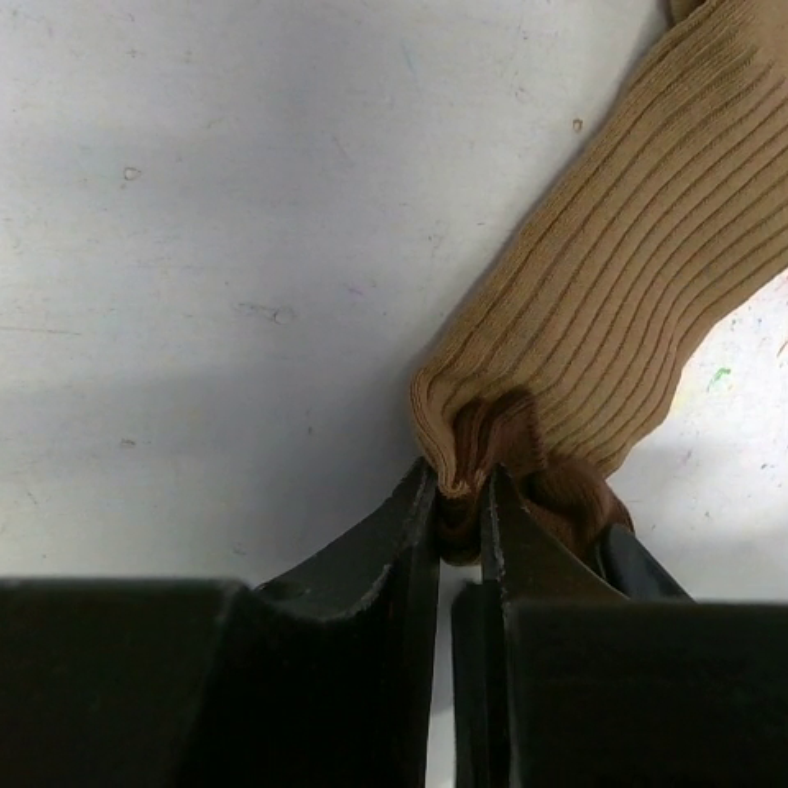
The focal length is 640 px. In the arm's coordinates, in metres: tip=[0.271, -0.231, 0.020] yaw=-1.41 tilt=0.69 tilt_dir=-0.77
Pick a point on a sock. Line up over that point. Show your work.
Sock: pixel (764, 102)
Going straight down, the gripper lands at: (464, 474)
Offset right in the picture ≈ 0.082 m
Offset up in the picture ≈ 0.078 m
Picture right, in the arm's axes = (cos(yaw), sin(yaw)) = (cos(-1.41), sin(-1.41)) = (0.160, -0.987)
Picture up, in the arm's axes = (-sin(yaw), cos(yaw)) = (0.987, 0.160)
Move = offset right × picture right + offset up × picture up = 0.082 × (0.160, -0.987) + 0.078 × (0.987, 0.160) = (0.090, -0.068) m
Goal = tip + move = (0.271, -0.231) + (0.090, -0.068) = (0.361, -0.299) m
Distance to move = √(0.090² + (-0.068)²) = 0.113 m
Lined up already (within 0.02 m)? 0.113 ≥ 0.02, so no
